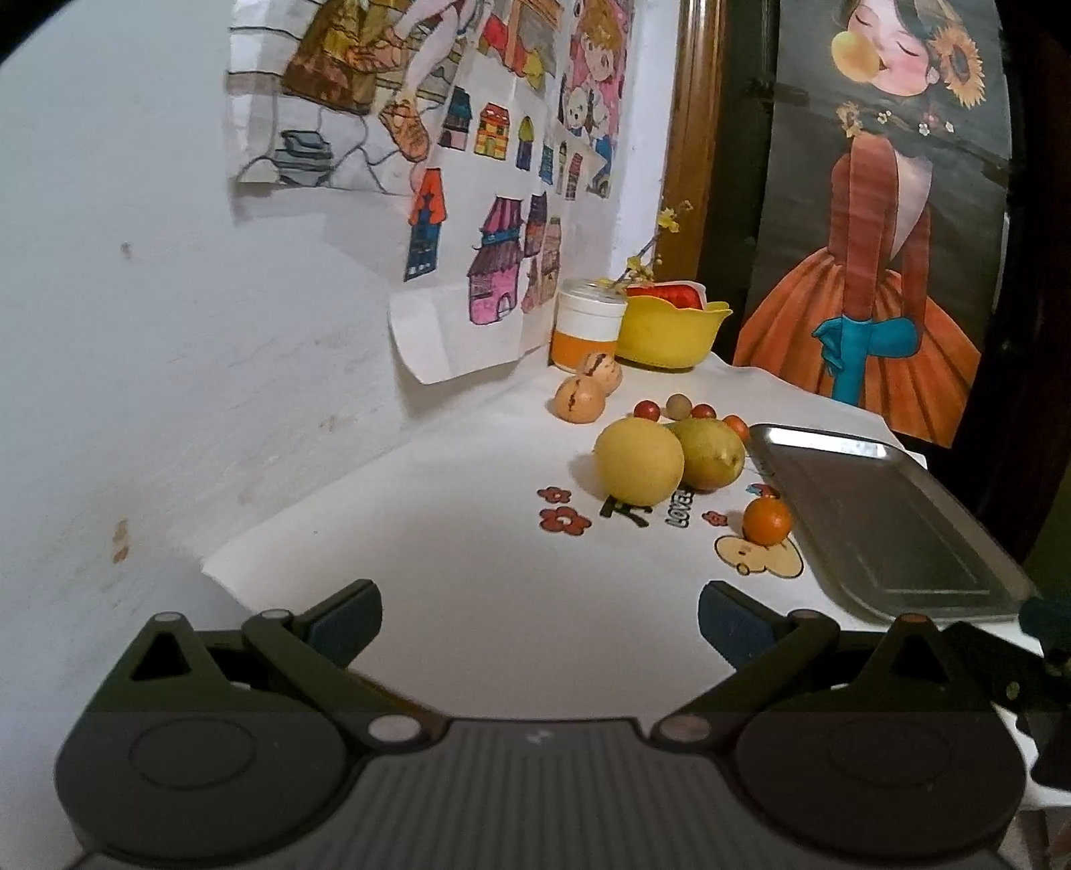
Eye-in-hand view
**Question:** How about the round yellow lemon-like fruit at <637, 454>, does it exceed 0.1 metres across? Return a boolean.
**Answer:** False

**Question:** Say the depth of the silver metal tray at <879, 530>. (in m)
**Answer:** 0.323 metres.

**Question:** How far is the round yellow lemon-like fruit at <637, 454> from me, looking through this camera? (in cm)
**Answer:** 29.9 centimetres.

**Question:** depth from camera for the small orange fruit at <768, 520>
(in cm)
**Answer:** 28.7 centimetres.

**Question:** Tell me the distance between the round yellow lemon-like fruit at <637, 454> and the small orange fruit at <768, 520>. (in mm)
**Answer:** 94 millimetres.

